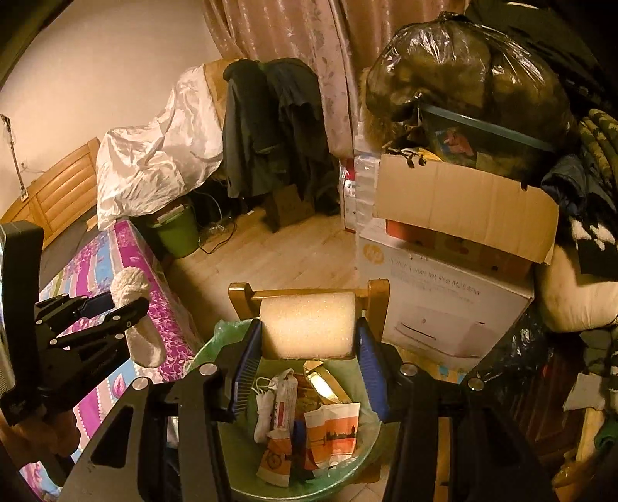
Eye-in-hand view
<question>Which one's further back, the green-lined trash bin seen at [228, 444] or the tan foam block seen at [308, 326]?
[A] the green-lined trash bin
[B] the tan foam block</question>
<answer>[A]</answer>
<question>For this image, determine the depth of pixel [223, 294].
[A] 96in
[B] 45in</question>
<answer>[B]</answer>
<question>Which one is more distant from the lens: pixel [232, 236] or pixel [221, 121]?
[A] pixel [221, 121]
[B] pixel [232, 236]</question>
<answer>[B]</answer>
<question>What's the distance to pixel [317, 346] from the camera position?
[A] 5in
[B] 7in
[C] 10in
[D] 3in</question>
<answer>[A]</answer>
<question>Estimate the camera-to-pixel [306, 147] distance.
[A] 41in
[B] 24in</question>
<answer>[A]</answer>
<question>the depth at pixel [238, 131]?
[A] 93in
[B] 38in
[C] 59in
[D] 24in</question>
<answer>[B]</answer>
